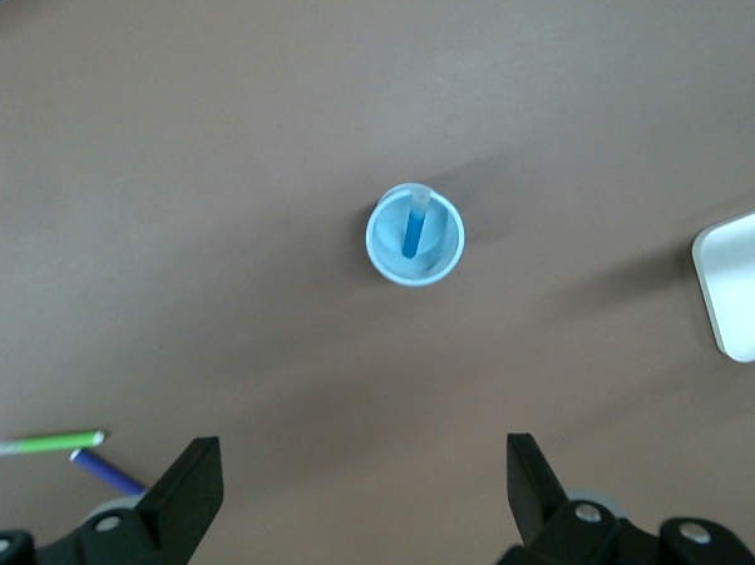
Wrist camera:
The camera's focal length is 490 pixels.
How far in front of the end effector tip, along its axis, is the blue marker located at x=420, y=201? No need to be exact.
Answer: approx. 0.29 meters
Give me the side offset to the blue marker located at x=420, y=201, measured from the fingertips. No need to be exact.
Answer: right by 0.04 meters
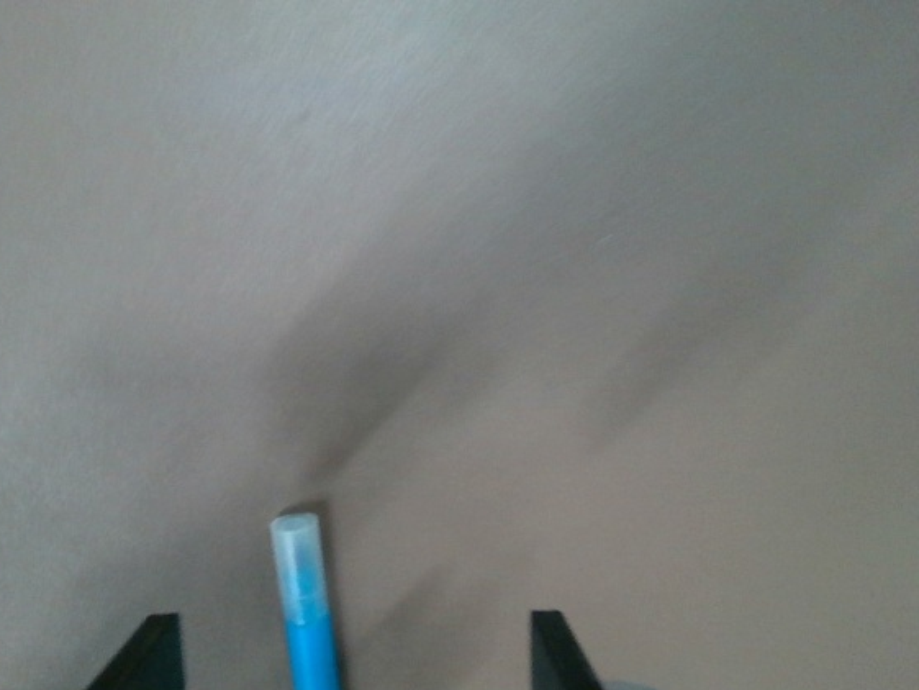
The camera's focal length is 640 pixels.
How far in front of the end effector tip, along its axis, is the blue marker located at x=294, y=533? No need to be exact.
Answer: approx. 0.04 meters
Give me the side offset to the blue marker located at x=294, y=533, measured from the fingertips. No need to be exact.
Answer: left by 0.02 meters
